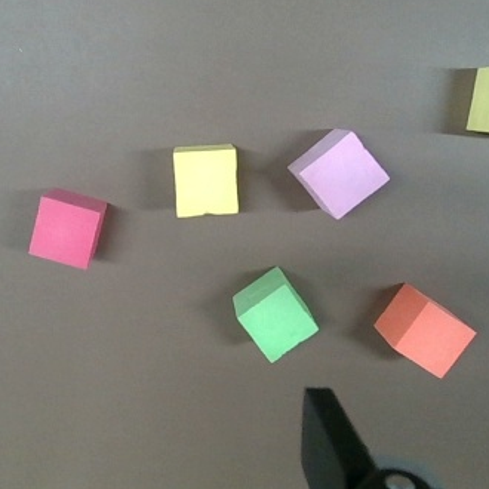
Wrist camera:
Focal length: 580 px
If the image is turned a quarter turn clockwise, does the green block located at <273, 313> end up higher or lower than the pink block located at <68, 223>?
(1) higher (2) lower
2
If you were aiming the camera, would you swing it right or left to put the purple block located at <338, 172> dead centre?
(1) right (2) left
1
Scanning the photo bottom row first and moving up, which gets encountered later, the green block located at <273, 313> or the yellow block located at <206, 180>?
(1) the yellow block (2) the green block
1
To push the purple block located at <338, 172> toward the gripper, which side of it should your hand go on, right or left, as seen from the camera?
(1) left (2) right
2
Would pushing the green block located at <273, 313> away from the pink block located at <68, 223> send it rightward in this image?
(1) no (2) yes
2
Compared with the purple block located at <338, 172>, does the green block located at <273, 313> have more room between it and the photo's bottom edge?
(1) no (2) yes
1
